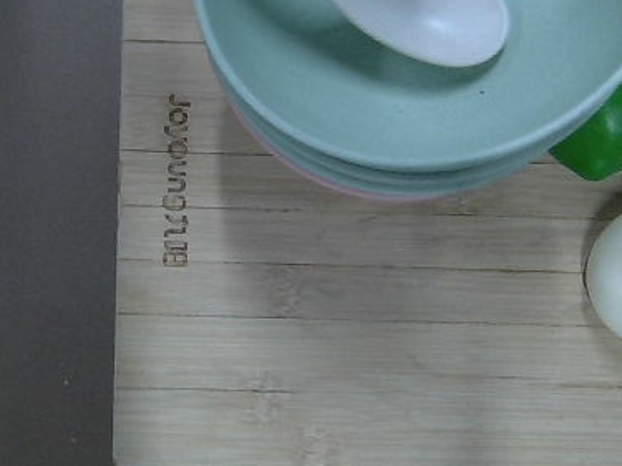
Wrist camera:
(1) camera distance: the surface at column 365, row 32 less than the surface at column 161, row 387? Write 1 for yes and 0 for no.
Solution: 1
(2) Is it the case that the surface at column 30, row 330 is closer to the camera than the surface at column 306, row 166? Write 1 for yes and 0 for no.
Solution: 0
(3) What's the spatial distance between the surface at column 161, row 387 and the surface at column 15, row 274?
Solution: 3 inches
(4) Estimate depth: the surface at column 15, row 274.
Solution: 13 inches
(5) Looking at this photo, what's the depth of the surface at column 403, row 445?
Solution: 13 inches
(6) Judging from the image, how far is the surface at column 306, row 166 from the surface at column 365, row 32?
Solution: 2 inches
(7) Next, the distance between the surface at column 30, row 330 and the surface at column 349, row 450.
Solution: 6 inches
